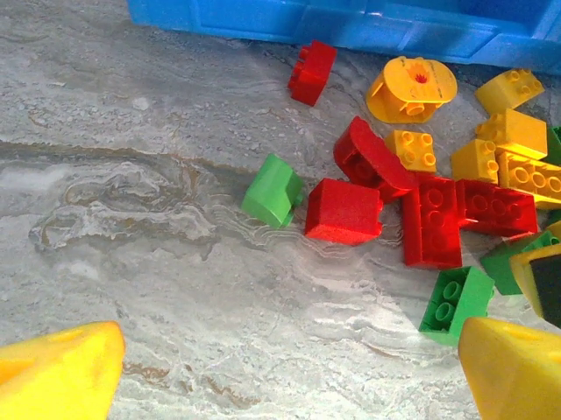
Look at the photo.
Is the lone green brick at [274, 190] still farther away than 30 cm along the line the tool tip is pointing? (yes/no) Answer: No.
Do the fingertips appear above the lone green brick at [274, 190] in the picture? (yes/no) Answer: No.
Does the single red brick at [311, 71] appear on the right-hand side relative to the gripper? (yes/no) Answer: Yes.
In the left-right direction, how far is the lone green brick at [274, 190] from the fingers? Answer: About 0.9 cm to the left, I think.
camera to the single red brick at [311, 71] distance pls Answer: That's 23.7 cm.
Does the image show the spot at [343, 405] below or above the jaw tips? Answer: In the image, the spot at [343, 405] is below the jaw tips.
